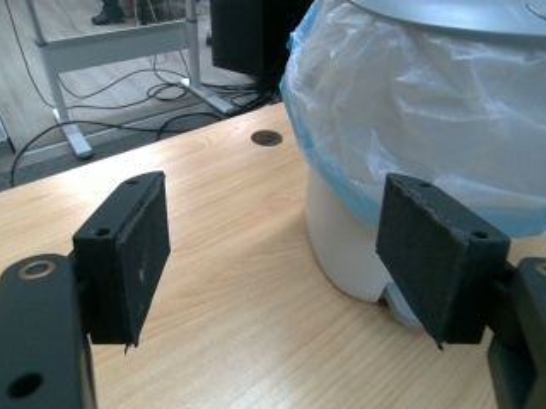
Q1. Judge whether pixel [246, 63] lies more than 80 centimeters away from the camera.
A) Yes
B) No
A1. A)

Q2. Please compare pixel [540, 29] and pixel [26, 297] and say which is nearer to the camera.
A) pixel [540, 29]
B) pixel [26, 297]
A2. B)

Q3. Say the depth of pixel [480, 16].
A) 18.7 centimeters
B) 41.5 centimeters
C) 27.9 centimeters
D) 12.5 centimeters
A3. A)

Q4. Pixel [94, 31] or pixel [149, 86], farther from camera?
A) pixel [149, 86]
B) pixel [94, 31]
A4. B)

Q5. Is the camera more than 4 centimeters away from pixel [121, 282]?
A) Yes
B) No
A5. A)

